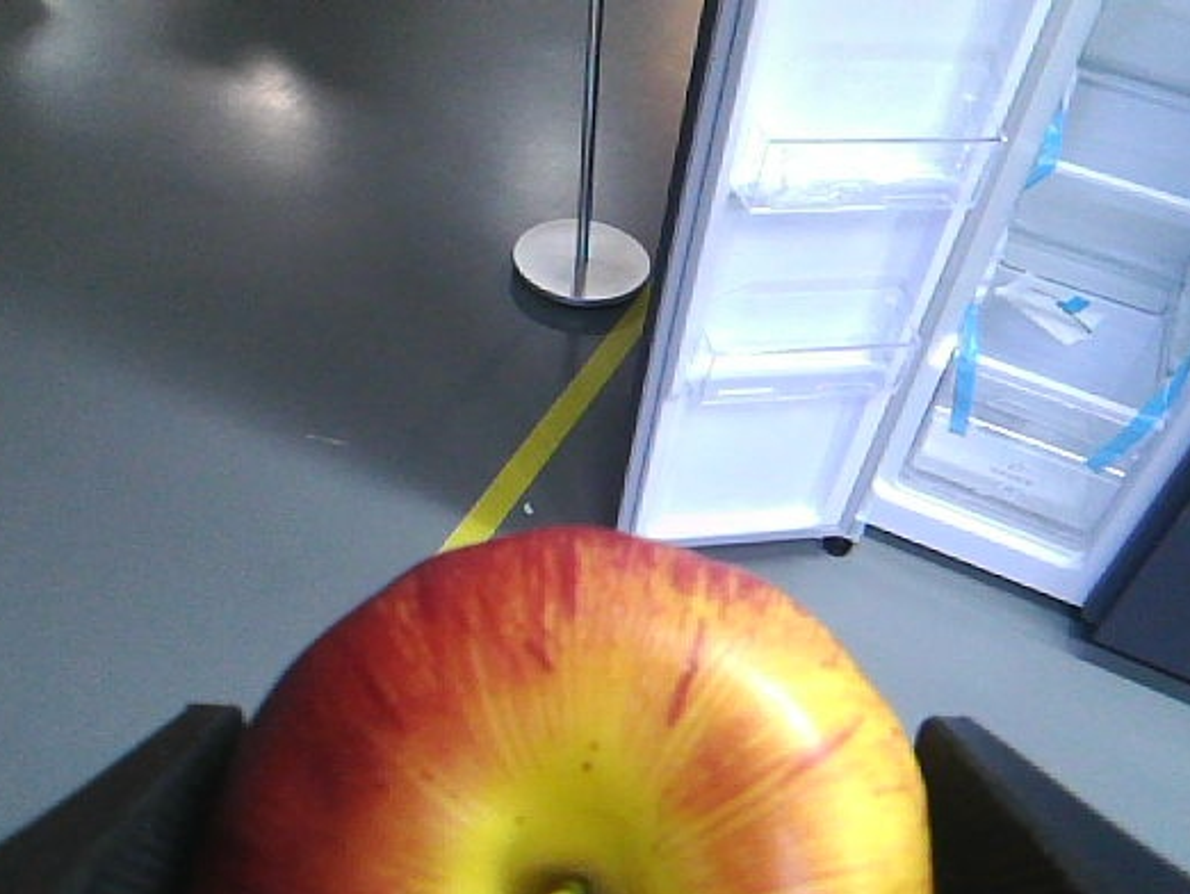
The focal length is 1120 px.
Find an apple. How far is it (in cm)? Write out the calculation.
Pixel: (571, 826)
Edges: (217, 810), (924, 810)
Span in pixels = 924 - 217 = 707 px
True span ~ 6.4 cm
Depth = focal length * true span / span in pixels = 1120 * 6.4 / 707 = 10.1 cm
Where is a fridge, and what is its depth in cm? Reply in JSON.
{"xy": [985, 245], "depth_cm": 141.0}
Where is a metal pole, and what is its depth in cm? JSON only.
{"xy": [584, 183], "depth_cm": 207.2}
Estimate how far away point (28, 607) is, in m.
1.558
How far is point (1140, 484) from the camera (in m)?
1.540
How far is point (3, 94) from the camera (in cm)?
250.6
